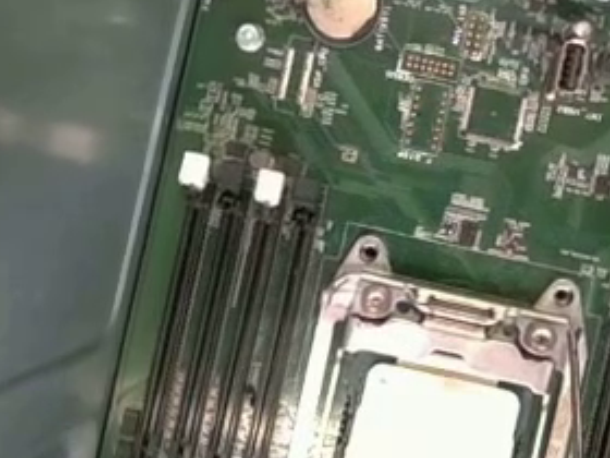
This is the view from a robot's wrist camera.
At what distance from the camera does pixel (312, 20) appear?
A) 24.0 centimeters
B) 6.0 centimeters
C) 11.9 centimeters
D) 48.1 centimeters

A)

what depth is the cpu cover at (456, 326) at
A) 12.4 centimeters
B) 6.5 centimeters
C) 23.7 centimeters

C)

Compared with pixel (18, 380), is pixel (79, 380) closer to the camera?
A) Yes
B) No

B)

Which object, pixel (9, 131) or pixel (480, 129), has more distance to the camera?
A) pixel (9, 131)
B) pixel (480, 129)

B)

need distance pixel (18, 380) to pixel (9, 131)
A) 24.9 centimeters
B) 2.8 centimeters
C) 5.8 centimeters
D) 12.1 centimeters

C)

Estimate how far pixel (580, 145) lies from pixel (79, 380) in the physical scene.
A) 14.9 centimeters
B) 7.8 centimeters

A)

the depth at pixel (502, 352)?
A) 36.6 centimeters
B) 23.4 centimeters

B)

